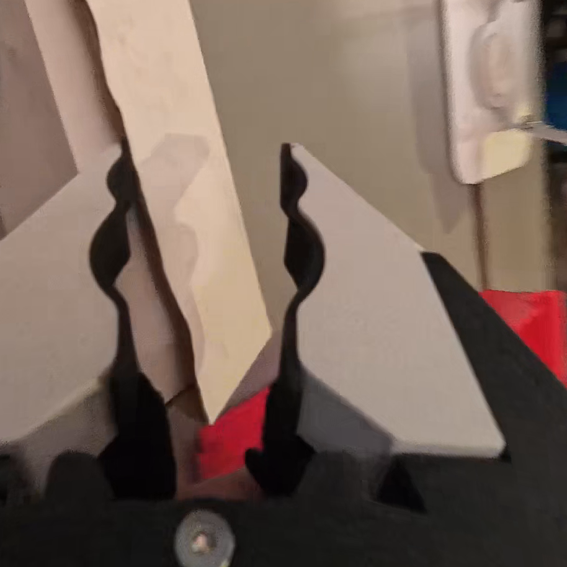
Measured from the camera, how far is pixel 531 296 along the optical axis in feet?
1.388

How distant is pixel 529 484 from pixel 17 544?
57mm

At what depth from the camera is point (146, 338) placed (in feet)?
0.486

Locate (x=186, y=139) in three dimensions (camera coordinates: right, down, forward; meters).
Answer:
(-0.031, -0.046, 0.148)

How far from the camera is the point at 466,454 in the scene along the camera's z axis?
0.228 ft

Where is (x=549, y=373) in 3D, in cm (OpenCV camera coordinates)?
(3.6, 1.1, 8.0)

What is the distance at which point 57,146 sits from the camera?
13.6 centimetres

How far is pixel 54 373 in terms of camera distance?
0.230 feet

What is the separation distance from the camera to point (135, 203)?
13.6cm

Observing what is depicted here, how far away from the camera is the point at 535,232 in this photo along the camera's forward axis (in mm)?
653

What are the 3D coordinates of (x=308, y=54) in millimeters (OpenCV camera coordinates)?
(16, -164, 337)

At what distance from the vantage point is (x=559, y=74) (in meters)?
2.038

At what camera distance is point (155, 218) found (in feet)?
0.455
